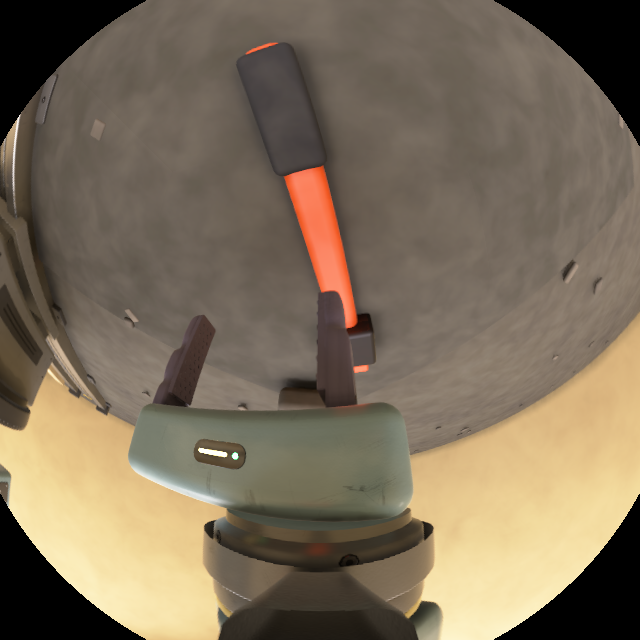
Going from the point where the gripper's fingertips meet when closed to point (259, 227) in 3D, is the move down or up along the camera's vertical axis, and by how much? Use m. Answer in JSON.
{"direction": "up", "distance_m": 0.062}

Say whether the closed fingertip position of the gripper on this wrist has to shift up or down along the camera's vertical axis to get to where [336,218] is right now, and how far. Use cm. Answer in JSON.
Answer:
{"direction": "up", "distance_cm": 6.6}

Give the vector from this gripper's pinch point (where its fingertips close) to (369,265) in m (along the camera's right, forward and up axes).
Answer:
(0.042, 0.060, 0.037)

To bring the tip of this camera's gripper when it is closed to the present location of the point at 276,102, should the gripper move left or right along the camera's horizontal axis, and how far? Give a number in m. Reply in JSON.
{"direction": "left", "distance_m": 0.024}

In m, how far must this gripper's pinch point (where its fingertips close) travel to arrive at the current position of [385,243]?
0.087

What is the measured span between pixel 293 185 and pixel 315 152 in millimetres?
26

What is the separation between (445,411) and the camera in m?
0.502

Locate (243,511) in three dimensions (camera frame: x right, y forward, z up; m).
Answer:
(-0.021, 0.041, -0.052)

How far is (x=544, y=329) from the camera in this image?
0.256 m

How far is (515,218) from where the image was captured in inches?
5.08

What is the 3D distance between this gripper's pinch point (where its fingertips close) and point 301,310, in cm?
10.0

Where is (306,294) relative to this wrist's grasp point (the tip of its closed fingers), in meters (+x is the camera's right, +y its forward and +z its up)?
(-0.012, 0.084, 0.015)

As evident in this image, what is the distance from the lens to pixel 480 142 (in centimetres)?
9.1

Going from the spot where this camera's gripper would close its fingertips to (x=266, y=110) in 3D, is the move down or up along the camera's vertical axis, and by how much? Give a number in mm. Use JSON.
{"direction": "up", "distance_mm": 106}

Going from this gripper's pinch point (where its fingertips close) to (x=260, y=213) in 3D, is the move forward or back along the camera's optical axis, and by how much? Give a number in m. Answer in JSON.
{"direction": "forward", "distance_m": 0.027}

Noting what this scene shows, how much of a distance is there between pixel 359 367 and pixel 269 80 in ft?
0.904

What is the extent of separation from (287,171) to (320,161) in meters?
0.020

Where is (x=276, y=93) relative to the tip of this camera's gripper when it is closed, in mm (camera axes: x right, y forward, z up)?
(-23, -48, 113)

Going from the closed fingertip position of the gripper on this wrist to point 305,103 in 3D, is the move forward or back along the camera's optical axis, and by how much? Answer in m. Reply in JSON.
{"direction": "back", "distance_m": 0.041}

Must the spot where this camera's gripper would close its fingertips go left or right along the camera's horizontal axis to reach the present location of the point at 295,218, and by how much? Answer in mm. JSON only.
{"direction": "left", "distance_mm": 18}
